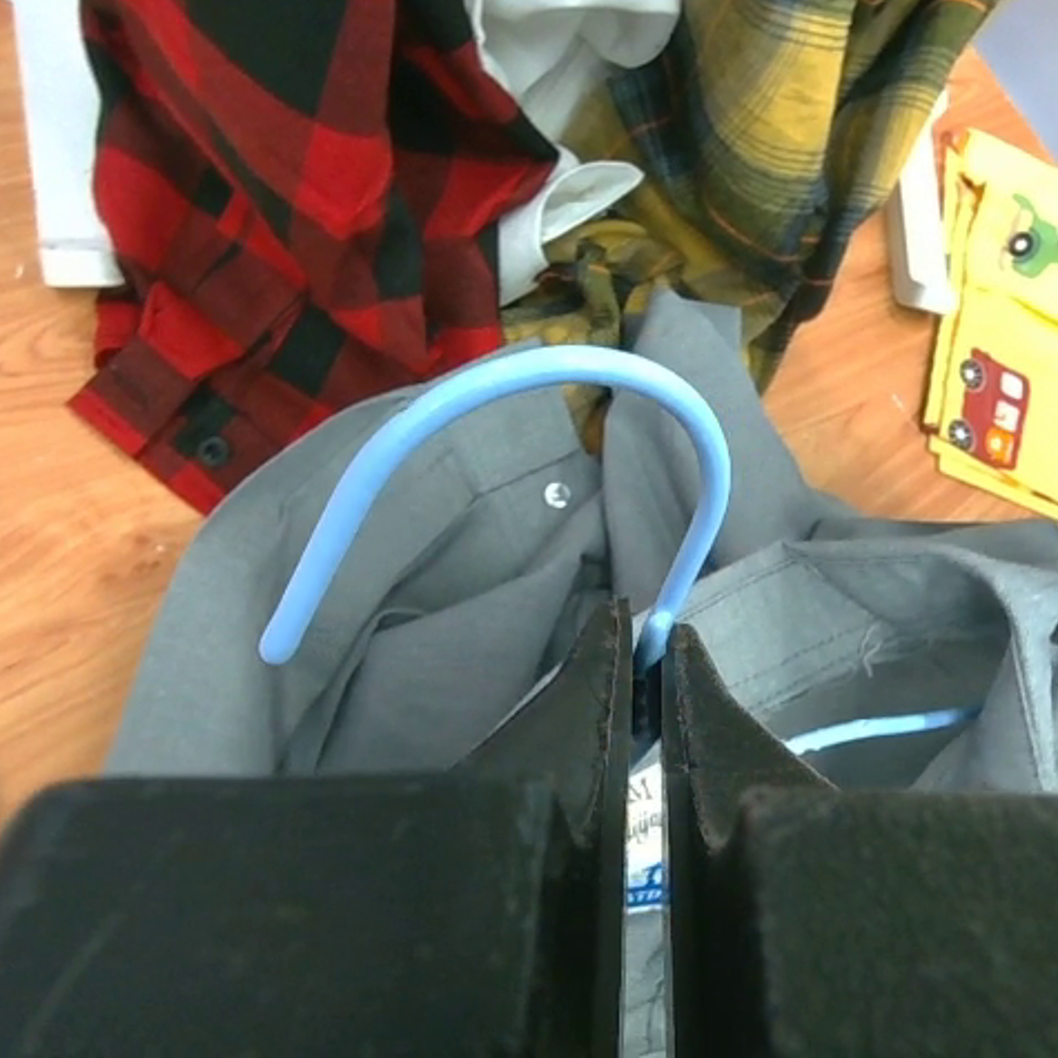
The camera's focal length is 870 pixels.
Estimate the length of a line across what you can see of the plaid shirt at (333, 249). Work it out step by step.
Physical size: about 15.4 cm
Opposite edges: (114, 244), (495, 254)
Apparent size = sqrt((495 - 114)^2 + (254 - 244)^2) = 381 px
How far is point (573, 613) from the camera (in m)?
0.359
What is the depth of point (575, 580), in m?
0.358
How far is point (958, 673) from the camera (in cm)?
22.0
